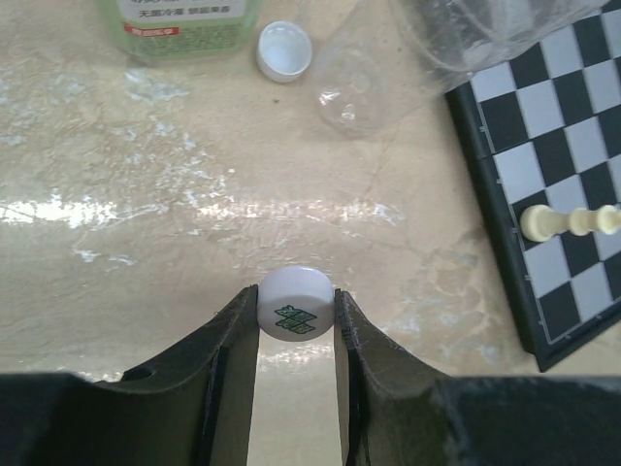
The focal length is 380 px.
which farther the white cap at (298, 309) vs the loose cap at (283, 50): the loose cap
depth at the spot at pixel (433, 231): 26.2 centimeters
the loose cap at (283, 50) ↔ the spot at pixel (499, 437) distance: 23.1 centimeters
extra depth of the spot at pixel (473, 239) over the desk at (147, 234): 7.1 centimeters
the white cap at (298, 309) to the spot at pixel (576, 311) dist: 25.0 centimeters
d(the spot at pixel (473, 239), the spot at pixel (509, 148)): 6.8 centimeters
